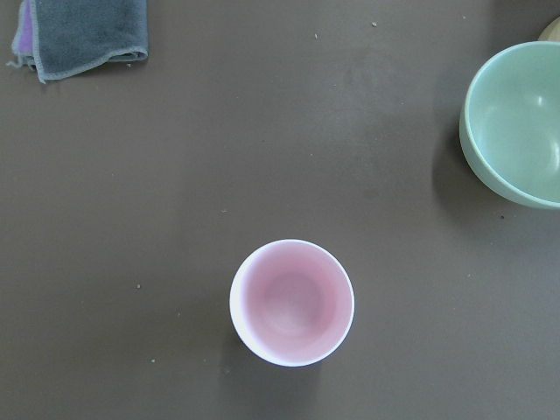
From the lens, pixel 340,71 is about 38 cm away.
From the lens, pixel 325,181 is about 35 cm away.
From the lens, pixel 207,132 is about 37 cm away.
From the lens, pixel 154,129 is about 37 cm away.
